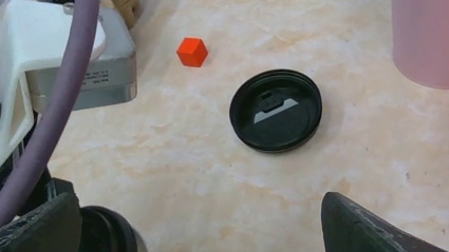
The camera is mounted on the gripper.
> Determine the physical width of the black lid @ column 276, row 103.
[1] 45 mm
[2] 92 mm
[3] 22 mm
2
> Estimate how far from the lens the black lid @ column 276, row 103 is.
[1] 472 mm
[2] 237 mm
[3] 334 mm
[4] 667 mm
1
